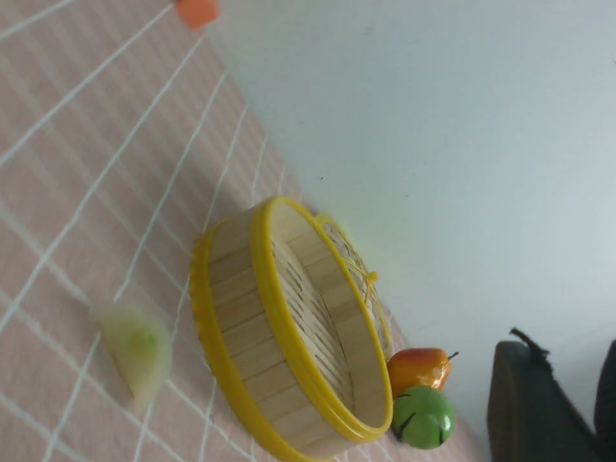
Could you estimate how far the point at (557,192) is from the camera?
Answer:
829 mm
Is the camera closer to the point at (208,280) than to the point at (559,178)?
Answer:
yes
I want to know how far the point at (479,132) is from the camera.
Answer:
786 mm
Which is closer to where the photo was taken from, the point at (252,50) or the point at (414,294)?
Answer:
the point at (252,50)
What's the depth to the point at (566,33)?
Answer:
715 mm
Find the real distance, not the image one, between the point at (557,192) and the point at (566,33).
Answer:
226 mm
